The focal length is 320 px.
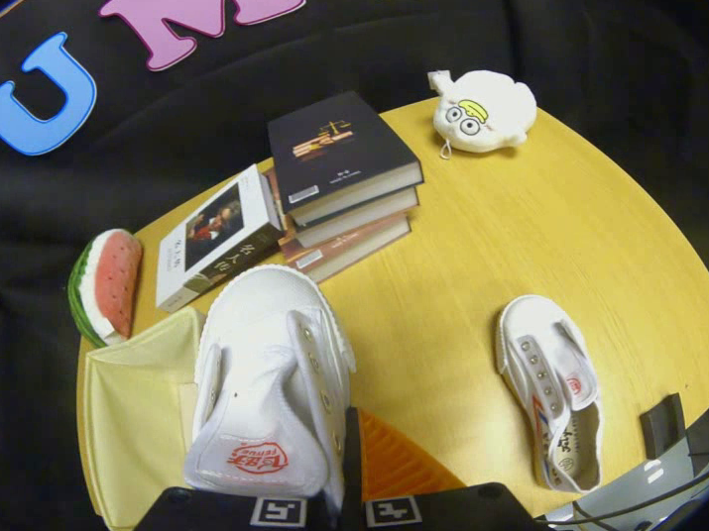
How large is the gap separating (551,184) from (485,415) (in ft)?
1.19

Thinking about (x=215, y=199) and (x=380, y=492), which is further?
(x=215, y=199)

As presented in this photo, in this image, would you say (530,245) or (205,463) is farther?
(530,245)

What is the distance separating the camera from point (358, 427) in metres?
0.12

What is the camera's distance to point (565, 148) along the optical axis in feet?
1.37

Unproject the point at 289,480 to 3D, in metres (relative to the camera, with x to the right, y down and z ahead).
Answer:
(-0.019, 0.074, 0.076)

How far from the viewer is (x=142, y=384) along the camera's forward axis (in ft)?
1.01

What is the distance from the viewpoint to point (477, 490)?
0.199 ft

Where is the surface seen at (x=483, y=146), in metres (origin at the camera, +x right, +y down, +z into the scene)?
(0.192, -0.205, 0.428)

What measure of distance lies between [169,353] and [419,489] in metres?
0.29

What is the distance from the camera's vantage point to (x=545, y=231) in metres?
0.36

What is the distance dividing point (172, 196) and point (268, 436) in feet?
2.62

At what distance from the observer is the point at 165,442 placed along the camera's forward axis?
0.30m

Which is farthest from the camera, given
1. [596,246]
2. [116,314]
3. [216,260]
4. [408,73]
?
[408,73]

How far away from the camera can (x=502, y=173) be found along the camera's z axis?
1.426 ft

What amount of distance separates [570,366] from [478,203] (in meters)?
0.27

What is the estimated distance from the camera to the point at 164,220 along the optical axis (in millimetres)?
672

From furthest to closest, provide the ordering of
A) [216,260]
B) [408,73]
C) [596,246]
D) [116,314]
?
[408,73], [116,314], [216,260], [596,246]

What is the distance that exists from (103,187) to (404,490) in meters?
0.88

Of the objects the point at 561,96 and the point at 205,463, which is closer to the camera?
the point at 205,463

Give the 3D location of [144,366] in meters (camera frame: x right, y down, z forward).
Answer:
(-0.237, 0.128, 0.296)

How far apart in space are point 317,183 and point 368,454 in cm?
32.0

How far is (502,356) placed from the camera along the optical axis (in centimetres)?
28.8
